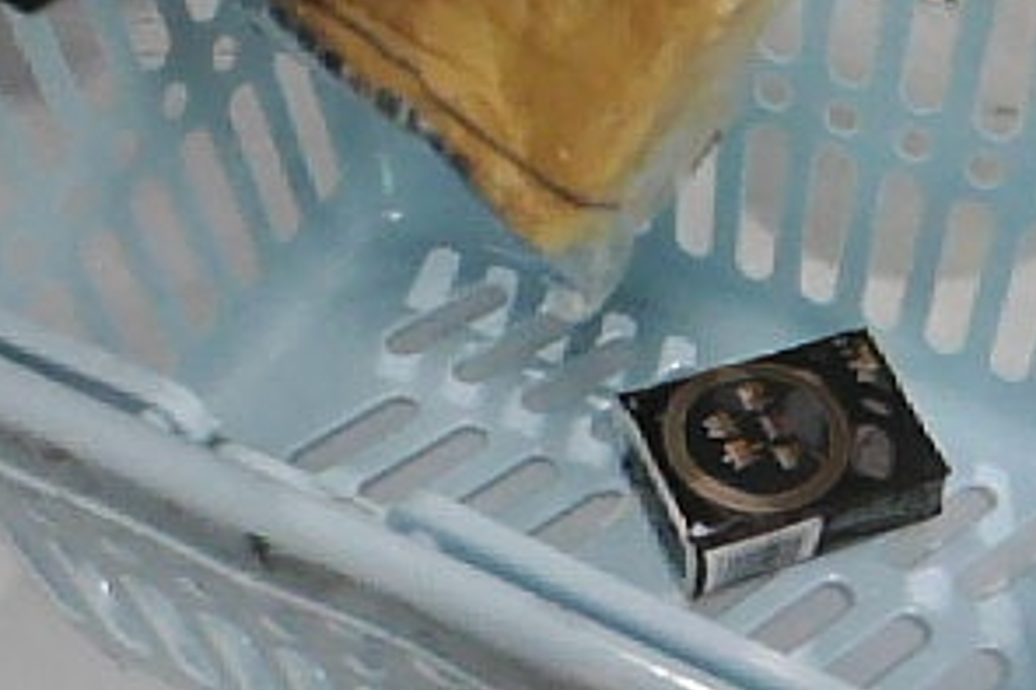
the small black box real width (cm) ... 7.4
